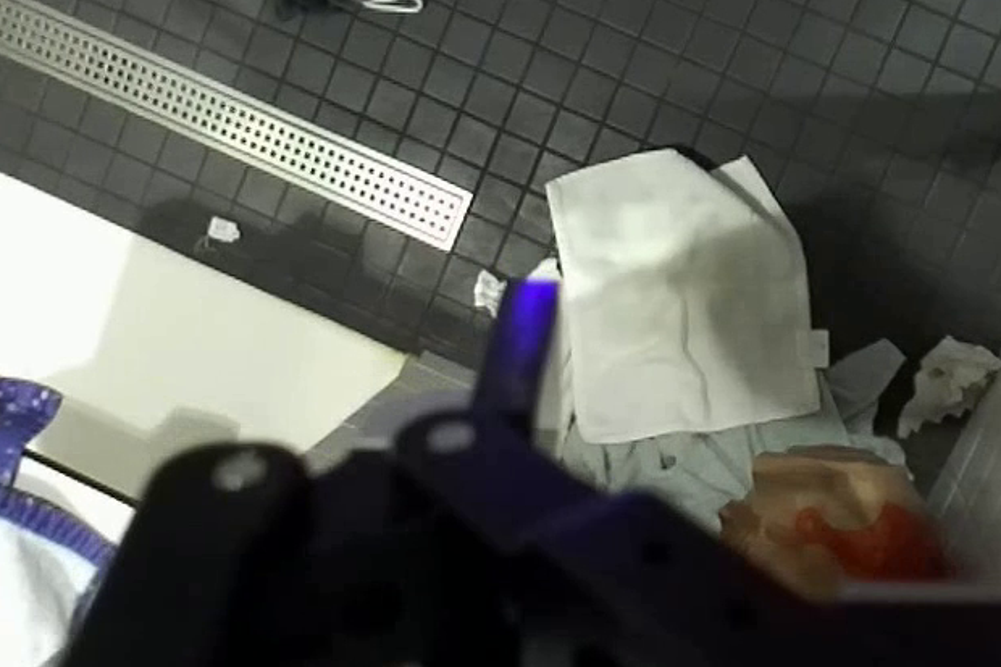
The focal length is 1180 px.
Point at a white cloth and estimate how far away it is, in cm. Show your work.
Pixel: (685, 302)
Opposite edges: (667, 151), (697, 431)
Apparent size = √((697 - 667)² + (431 - 151)²) = 282 px
Actual size ≈ 30.5 cm
Distance = focal length · actual size / apparent size = 1180 · 30.5 / 282 = 127.6 cm
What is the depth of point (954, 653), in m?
0.088
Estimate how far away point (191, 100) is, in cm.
138.1
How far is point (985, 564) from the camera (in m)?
1.095
